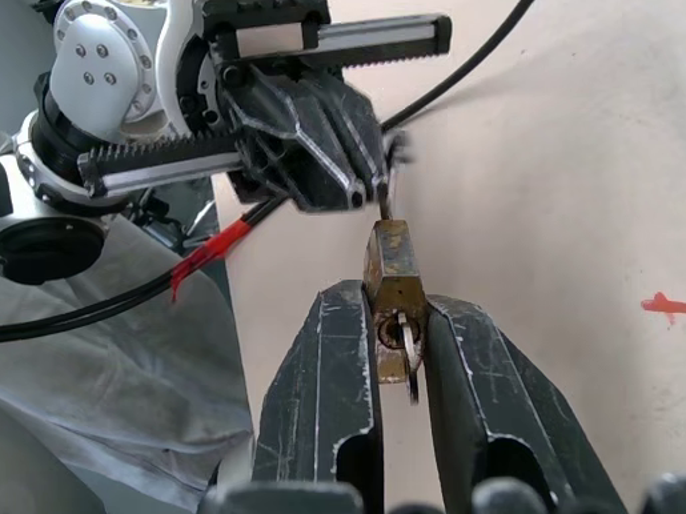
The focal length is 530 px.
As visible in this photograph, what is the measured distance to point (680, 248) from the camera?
17.4cm

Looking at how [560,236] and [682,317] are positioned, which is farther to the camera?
[560,236]

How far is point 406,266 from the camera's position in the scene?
0.096m

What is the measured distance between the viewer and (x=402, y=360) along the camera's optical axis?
0.314ft

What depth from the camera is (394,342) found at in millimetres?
96

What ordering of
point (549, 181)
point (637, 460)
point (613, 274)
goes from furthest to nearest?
point (549, 181), point (613, 274), point (637, 460)

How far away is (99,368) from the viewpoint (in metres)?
0.635

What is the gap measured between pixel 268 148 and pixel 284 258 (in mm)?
167

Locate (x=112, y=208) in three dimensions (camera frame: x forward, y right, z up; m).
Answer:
(0.319, -0.138, 0.029)

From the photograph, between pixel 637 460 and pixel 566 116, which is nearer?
pixel 637 460

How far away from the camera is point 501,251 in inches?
8.58

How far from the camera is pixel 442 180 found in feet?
0.876

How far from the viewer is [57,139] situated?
0.270 m

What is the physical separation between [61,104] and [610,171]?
0.249 meters

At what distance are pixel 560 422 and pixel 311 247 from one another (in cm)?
24.2

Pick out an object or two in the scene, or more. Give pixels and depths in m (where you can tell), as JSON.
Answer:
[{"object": "thin key", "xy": [385, 207]}, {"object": "brass padlock", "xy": [392, 264], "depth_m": 0.097}, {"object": "red cross", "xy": [669, 306], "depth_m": 0.164}]

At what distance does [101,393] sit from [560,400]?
66.3 cm

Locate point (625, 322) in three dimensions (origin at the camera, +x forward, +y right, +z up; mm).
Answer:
(169, 93, -22)
